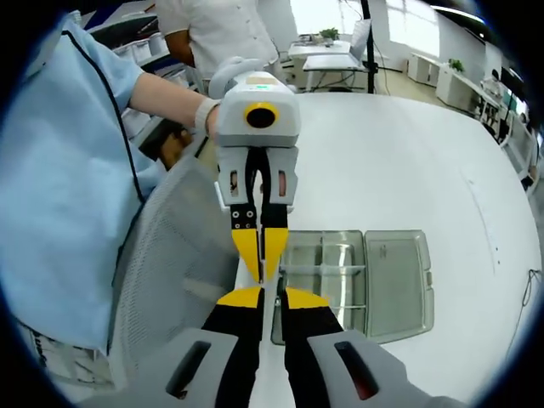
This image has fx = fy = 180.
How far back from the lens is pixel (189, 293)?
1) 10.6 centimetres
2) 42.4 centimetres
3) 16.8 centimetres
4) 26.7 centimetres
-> 4) 26.7 centimetres
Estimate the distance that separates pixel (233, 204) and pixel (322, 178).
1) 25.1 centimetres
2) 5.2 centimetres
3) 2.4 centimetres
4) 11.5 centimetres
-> 1) 25.1 centimetres
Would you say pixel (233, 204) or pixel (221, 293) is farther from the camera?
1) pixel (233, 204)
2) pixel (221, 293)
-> 2) pixel (221, 293)
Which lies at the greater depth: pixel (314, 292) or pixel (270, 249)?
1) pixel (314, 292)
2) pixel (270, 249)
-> 1) pixel (314, 292)
